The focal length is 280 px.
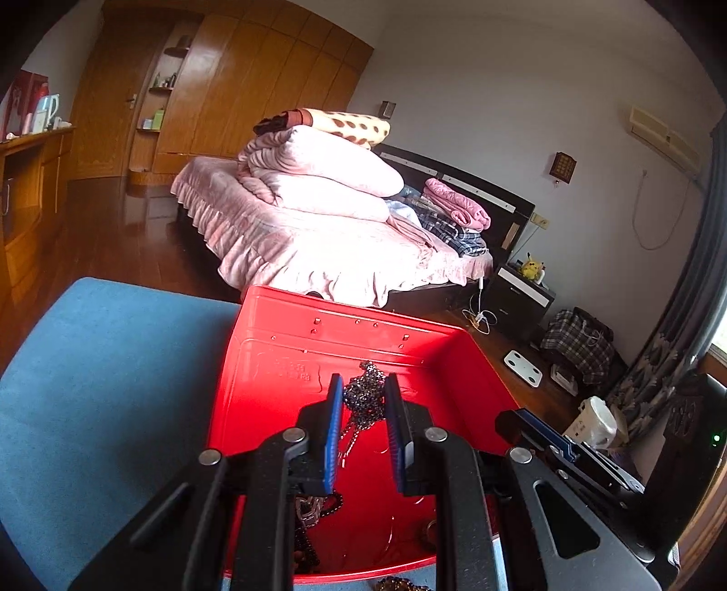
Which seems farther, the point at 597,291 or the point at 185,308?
the point at 597,291

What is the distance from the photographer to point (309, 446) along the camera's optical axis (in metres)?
0.074

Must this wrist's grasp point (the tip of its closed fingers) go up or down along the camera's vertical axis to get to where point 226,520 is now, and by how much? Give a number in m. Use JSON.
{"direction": "down", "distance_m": 0.019}

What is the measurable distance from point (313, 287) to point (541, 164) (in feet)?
7.599

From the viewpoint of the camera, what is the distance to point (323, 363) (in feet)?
0.956

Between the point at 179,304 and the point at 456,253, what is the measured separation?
5.212 feet

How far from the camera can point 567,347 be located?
1696mm

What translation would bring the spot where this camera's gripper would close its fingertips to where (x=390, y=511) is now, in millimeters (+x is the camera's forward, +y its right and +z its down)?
(41, 21, 118)

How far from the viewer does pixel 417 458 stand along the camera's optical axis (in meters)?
0.071

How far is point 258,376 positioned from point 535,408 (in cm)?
157.9

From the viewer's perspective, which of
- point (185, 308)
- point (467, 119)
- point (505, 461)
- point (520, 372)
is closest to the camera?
point (505, 461)

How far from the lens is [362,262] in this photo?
101.1 cm

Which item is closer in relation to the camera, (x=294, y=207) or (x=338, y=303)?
(x=338, y=303)

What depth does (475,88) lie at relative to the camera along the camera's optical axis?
2.037 m

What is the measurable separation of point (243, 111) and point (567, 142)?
333.3cm

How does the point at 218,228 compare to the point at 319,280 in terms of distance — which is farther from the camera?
the point at 218,228

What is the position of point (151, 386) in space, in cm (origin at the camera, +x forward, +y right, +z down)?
(17.7, -17.8, 6.4)

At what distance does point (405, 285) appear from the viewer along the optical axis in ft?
4.267

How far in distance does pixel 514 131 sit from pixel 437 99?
0.968 meters

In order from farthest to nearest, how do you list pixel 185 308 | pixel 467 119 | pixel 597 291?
pixel 467 119
pixel 597 291
pixel 185 308

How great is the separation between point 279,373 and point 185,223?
6.825 ft

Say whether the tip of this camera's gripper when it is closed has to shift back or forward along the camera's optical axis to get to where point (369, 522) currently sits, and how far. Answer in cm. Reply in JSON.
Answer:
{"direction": "forward", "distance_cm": 2.8}

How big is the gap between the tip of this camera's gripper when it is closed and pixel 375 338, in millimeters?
174

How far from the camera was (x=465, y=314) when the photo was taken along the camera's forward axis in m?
2.024

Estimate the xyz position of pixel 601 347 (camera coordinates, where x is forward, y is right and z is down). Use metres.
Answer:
(1.516, 1.796, 0.282)

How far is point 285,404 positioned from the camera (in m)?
0.229

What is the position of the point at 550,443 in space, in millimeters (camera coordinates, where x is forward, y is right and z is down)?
(127, 114, 82)
